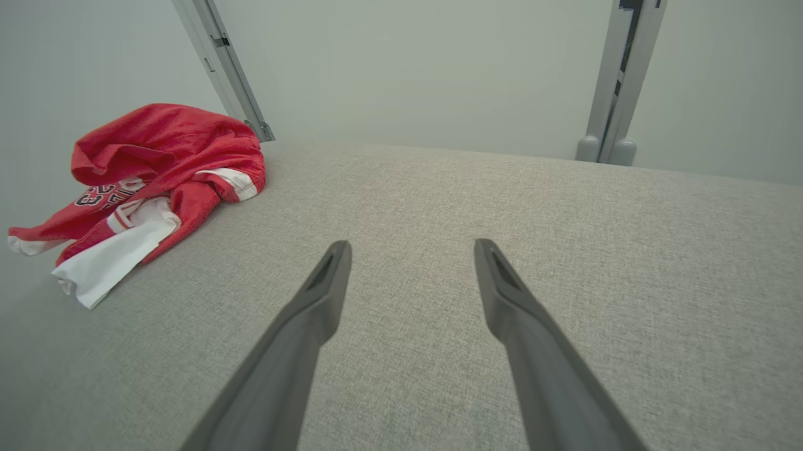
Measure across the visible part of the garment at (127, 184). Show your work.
Physical span: about 13.2 cm
Edge pixels: (91, 131), (171, 247)
Span in the image = sqrt((171 - 91)^2 + (247 - 131)^2) = 141 px
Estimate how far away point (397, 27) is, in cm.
67.9
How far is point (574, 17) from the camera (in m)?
0.533
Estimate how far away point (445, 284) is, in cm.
23.1
